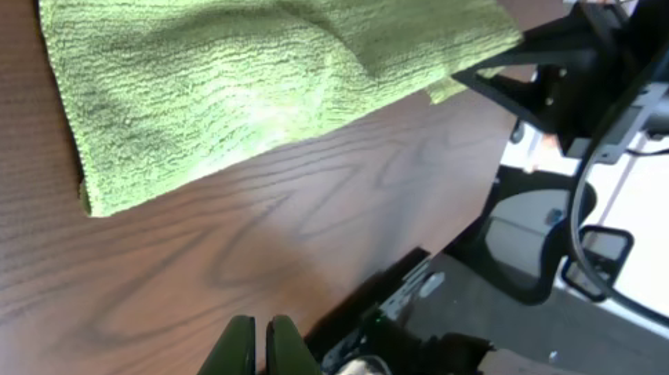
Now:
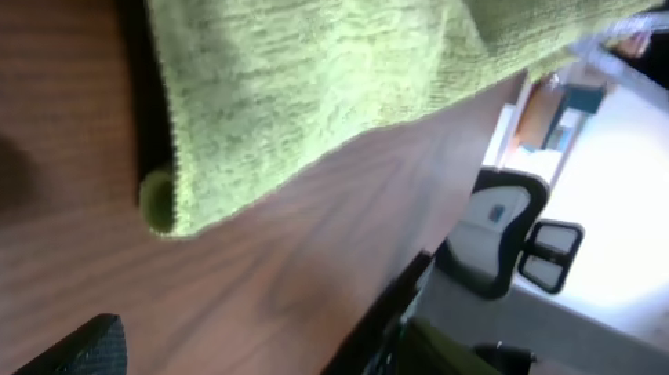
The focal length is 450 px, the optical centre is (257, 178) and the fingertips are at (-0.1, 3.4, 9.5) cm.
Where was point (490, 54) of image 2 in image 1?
[372, 88]
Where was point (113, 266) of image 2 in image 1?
[64, 235]
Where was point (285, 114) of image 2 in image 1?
[171, 141]
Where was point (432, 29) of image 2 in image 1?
[313, 73]
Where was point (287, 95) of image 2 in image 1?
[172, 129]
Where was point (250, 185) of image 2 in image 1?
[145, 186]
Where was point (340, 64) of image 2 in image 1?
[229, 103]
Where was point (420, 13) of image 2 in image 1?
[295, 63]
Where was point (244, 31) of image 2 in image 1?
[134, 92]
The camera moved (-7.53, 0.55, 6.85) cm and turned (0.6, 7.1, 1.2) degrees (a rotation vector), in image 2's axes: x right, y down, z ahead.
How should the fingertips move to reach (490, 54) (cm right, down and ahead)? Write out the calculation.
Same point in image 1: (372, 88)
Lens distortion: small
Corrected for the turn = (372, 88) rotated by (-0.6, -7.1, -1.2) degrees = (312, 93)
Shift in x = 312 - 490 = -178 px
Pixels from centre = 312 - 257 = 55 px
Depth = (focal length * move right - pixels from centre * move ahead) / shift = (450 * (-7.53) - 55 * 6.85) / (-178) = (-3388.5 - 376.75) / (-178) = -3765.25 / (-178) = 21.2 cm
Right of the camera = (x - centre x) * depth / focal length = (490 - 257) * 21.2 / 450 = 11.0 cm
Down from the camera = (y - centre y) * depth / focal length = (54 - 178) * 21.2 / 450 = -5.8 cm
From the fingertips = (right, down, depth) - fingertips = (11.0, -5.8, 21.2) - (-0.1, 3.4, 9.5) = (11.1, -9.2, 11.7) cm
Is that point where the fingertips would close? no
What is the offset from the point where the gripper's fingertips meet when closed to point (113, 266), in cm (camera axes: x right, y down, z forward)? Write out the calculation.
Same point in image 1: (64, 235)
Lens distortion: small
Corrected for the turn = (64, 235) rotated by (-0.6, -7.1, -1.2) degrees = (-5, 249)
Shift in x = -5 - 113 = -118 px
Pixels from centre = -5 - 257 = -262 px
Depth = (focal length * move right - pixels from centre * move ahead) / shift = (450 * (-7.53) - (-262) * 6.85) / (-118) = (-3388.5 - (-1794.7)) / (-118) = -1593.8 / (-118) = 13.5 cm
Right of the camera = (x - centre x) * depth / focal length = (113 - 257) * 13.5 / 450 = -4.3 cm
Down from the camera = (y - centre y) * depth / focal length = (266 - 178) * 13.5 / 450 = 2.6 cm
From the fingertips = (right, down, depth) - fingertips = (-4.3, 2.6, 13.5) - (-0.1, 3.4, 9.5) = (-4.2, -0.8, 4.0) cm
Is that point where the fingertips would close? no
